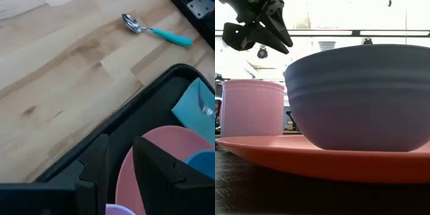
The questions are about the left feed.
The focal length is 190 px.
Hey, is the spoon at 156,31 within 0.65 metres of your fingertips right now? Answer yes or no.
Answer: Yes.
